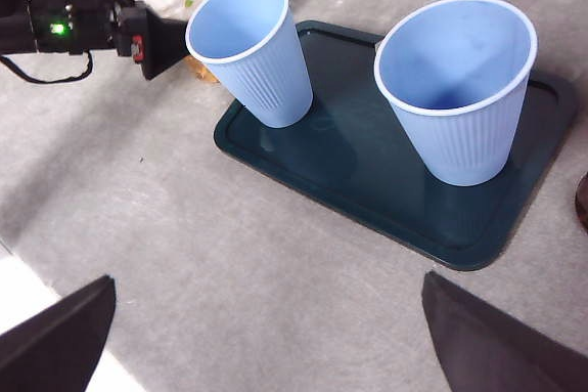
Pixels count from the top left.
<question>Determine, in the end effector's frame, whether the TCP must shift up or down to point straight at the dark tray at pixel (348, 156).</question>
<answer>down</answer>
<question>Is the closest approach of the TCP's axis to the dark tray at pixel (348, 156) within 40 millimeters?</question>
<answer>nope</answer>
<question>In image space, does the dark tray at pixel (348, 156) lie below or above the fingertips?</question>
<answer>above</answer>
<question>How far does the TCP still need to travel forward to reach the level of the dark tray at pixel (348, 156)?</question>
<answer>~256 millimeters</answer>
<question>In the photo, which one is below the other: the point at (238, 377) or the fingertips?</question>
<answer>the point at (238, 377)</answer>
